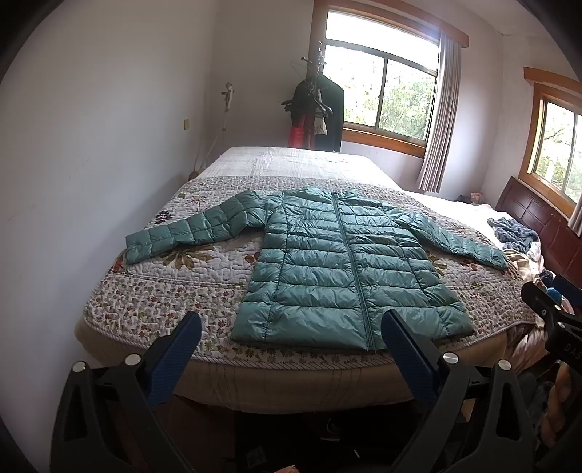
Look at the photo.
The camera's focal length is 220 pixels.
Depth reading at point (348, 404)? 0.31 meters.
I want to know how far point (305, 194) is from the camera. The depth is 0.71 meters.
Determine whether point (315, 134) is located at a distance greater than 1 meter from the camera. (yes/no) Yes.
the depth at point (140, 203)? 1.15 meters, roughly.
